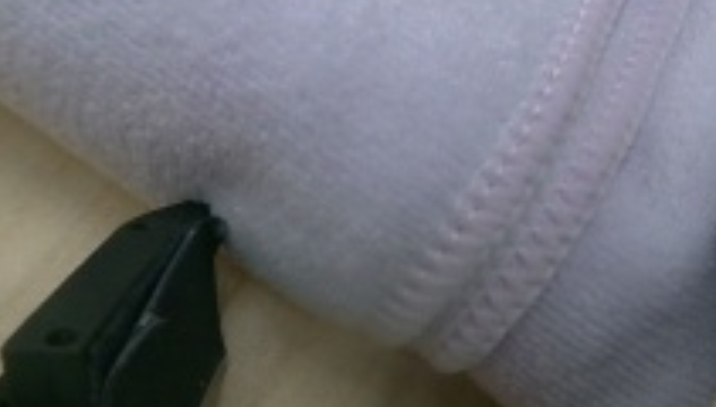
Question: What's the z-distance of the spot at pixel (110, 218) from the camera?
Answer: 0.121 metres

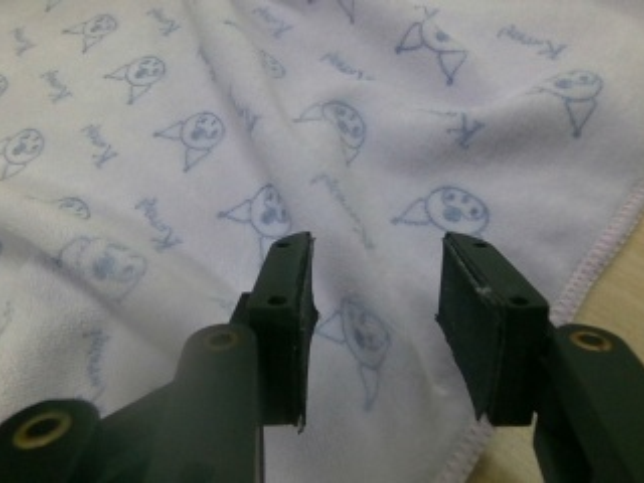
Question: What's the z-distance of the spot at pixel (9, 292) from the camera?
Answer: 0.157 metres

